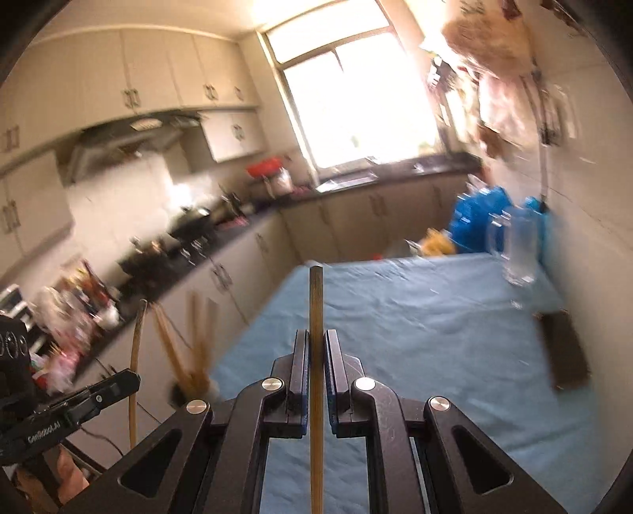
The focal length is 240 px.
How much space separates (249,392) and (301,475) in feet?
0.859

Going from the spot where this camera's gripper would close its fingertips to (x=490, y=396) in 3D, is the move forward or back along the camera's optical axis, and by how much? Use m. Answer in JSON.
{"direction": "forward", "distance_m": 0.100}

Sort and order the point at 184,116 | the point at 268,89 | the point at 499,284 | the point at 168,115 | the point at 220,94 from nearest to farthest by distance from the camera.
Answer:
the point at 499,284
the point at 168,115
the point at 184,116
the point at 220,94
the point at 268,89

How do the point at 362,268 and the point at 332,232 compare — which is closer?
the point at 362,268

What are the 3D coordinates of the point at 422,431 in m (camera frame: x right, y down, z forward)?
(0.037, 0.053, 0.063)

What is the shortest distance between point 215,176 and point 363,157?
4.195ft

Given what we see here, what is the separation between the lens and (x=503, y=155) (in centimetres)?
68.6

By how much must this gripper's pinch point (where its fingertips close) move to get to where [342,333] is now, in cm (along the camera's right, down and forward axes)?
(5.7, 7.9, 32.3)

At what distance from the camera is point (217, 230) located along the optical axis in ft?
5.104

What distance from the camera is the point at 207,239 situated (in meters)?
1.394

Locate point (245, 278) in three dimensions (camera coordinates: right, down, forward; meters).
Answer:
(-0.393, 0.032, 1.408)

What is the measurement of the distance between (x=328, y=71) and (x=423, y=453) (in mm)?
2358

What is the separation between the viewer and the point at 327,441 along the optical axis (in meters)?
0.267

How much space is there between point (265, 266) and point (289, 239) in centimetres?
37.2

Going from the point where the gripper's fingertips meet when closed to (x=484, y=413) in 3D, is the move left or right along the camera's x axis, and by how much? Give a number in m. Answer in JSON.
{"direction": "right", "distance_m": 0.221}

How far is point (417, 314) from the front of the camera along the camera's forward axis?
1.400 feet

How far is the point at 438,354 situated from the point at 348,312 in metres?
0.215

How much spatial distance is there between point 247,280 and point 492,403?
4.447ft

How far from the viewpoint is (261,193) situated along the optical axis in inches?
67.05

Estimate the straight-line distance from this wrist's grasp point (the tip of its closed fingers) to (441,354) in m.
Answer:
0.299

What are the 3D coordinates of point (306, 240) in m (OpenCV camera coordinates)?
(-0.046, -0.245, 1.817)

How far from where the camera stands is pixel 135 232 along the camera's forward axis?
1235 mm

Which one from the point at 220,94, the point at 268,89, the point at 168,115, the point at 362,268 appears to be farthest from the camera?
the point at 268,89

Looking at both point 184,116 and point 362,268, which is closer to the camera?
point 362,268

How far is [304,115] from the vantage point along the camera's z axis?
1876mm

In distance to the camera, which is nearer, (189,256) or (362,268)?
(362,268)

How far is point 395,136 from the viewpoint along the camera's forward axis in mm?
1671
